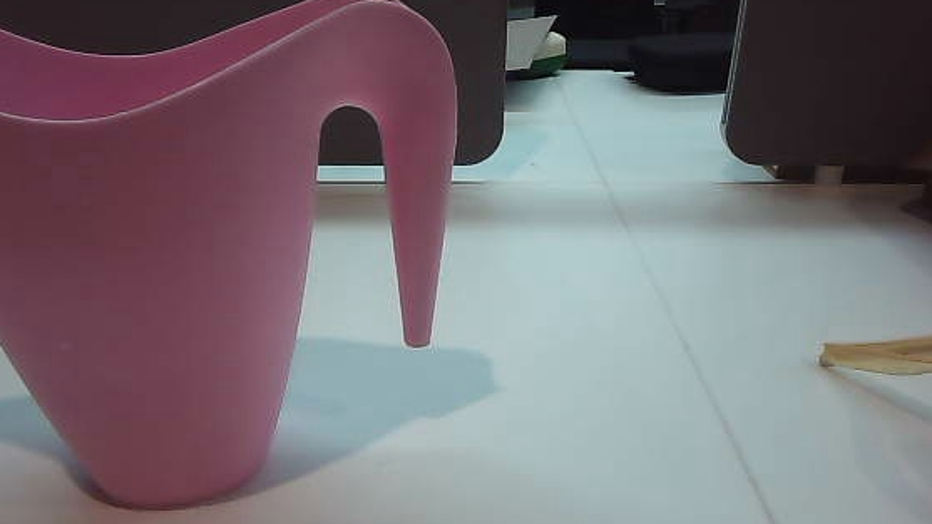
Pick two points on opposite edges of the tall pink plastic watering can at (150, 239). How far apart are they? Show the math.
Actual size ≈ 20.2 cm
Edges: (137, 506), (160, 53)
Apparent size = √((160 - 137)² + (506 - 53)²) = 454 px
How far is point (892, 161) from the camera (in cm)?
67.1
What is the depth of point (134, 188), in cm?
25.1
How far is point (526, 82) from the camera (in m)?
1.143
